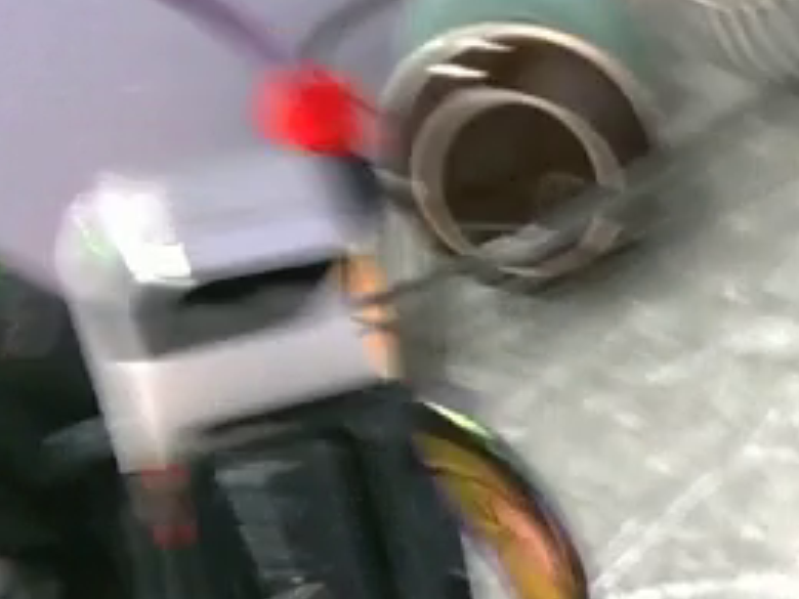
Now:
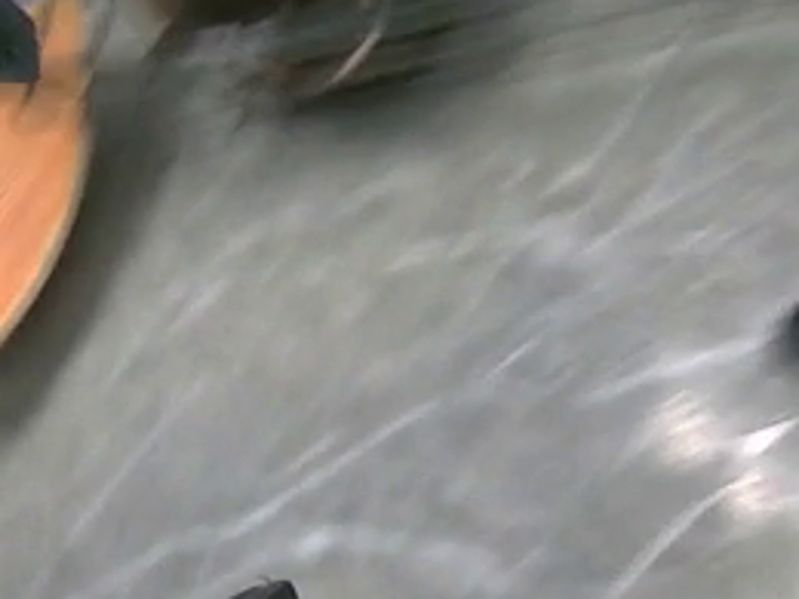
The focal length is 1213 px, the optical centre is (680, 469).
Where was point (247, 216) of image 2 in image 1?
[523, 376]
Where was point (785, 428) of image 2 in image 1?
out of view
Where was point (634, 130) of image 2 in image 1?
out of view
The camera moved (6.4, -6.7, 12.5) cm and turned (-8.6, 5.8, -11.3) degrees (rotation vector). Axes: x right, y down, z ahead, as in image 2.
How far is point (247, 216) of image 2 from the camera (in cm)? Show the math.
Same point in image 1: (523, 376)
Lens distortion: small
Corrected for the turn = (523, 376) rotated by (8.6, -5.8, 11.3) degrees = (432, 144)
Disparity in x = 432 - 247 = 185 px
Pixels from centre = 432 - 680 = -248 px
Depth = (focal length * move right - pixels from centre * move ahead) / disparity = (1213 * 6.4 - (-248) * 12.5) / 185 = (7763.2 - (-3100)) / 185 = 10863.2 / 185 = 58.7 cm
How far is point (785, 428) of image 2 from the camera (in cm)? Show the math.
Same point in image 1: out of view, so can't triangulate
Estimated depth ~ 44.5 cm
